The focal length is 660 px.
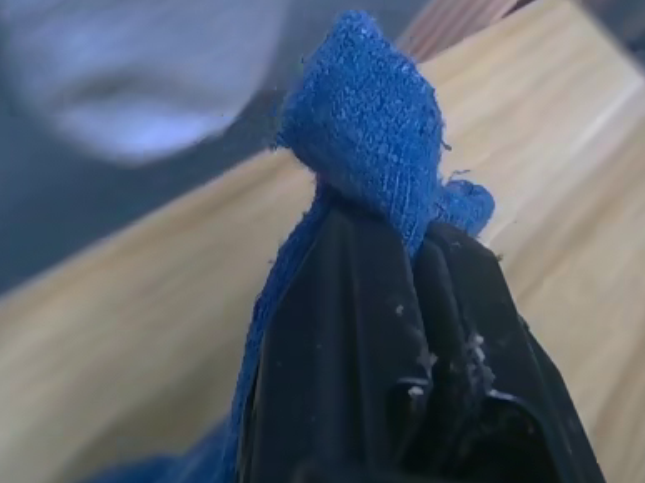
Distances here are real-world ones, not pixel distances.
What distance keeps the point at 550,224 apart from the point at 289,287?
250 millimetres

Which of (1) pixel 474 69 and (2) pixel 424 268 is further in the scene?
(1) pixel 474 69

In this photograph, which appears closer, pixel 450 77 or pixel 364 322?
pixel 364 322

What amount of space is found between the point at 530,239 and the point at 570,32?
159 millimetres

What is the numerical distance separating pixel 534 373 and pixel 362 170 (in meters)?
0.032

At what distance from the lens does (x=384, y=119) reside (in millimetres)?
84

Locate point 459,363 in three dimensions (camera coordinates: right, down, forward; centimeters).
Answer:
(1.3, 1.2, 6.6)

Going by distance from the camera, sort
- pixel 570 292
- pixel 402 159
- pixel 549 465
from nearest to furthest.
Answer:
pixel 549 465, pixel 402 159, pixel 570 292

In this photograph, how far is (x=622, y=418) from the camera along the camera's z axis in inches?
10.00

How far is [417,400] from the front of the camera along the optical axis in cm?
6.0

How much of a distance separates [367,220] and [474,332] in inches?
0.74

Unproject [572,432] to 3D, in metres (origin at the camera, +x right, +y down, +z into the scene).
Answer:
(0.025, 0.019, 0.066)

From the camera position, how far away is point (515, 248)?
286 millimetres

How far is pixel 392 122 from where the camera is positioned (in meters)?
0.084

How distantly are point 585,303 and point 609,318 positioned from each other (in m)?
0.012

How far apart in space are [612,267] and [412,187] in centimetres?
24.2

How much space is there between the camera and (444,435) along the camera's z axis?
0.064m

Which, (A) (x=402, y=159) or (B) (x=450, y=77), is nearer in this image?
(A) (x=402, y=159)

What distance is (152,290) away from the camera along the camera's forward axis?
208 millimetres

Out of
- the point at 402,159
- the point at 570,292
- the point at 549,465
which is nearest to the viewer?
the point at 549,465

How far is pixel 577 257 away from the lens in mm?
291

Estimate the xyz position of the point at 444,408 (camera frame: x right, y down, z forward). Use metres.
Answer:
(0.012, 0.016, 0.065)

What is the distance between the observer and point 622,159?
13.06 inches
